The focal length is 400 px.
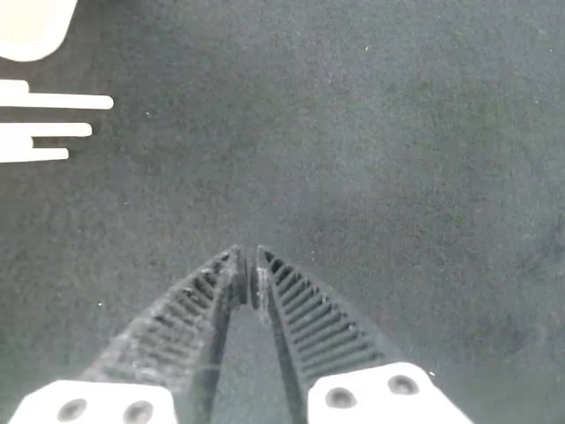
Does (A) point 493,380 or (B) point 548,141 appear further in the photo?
(B) point 548,141

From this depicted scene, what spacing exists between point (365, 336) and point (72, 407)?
60 millimetres

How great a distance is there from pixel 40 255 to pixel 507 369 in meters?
0.22

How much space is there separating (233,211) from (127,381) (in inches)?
4.38

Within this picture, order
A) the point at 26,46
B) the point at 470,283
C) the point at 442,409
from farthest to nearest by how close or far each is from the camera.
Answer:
the point at 470,283 > the point at 26,46 > the point at 442,409

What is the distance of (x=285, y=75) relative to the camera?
0.20 meters

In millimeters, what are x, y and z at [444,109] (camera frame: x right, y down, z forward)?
(87, -51, 209)

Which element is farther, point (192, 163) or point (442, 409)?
point (192, 163)

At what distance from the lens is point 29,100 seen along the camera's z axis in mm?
178

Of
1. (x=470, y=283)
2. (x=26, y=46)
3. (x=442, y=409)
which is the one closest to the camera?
(x=442, y=409)

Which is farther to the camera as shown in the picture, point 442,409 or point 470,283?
point 470,283

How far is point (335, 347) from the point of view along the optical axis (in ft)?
0.29

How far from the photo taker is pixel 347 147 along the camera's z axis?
0.651 feet

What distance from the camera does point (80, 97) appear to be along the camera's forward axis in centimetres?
18.1

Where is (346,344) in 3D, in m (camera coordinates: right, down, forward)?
(0.015, 0.031, 0.089)

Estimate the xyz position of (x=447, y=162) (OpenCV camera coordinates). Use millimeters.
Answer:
(87, -22, 205)

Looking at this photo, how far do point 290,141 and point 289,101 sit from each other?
0.02 m

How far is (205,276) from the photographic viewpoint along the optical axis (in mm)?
116

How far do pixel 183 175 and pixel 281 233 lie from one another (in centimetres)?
5.3

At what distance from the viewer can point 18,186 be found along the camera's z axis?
0.569ft

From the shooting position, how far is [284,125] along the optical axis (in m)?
0.20

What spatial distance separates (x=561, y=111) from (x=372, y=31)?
0.11m

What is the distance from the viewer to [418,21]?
8.39 inches
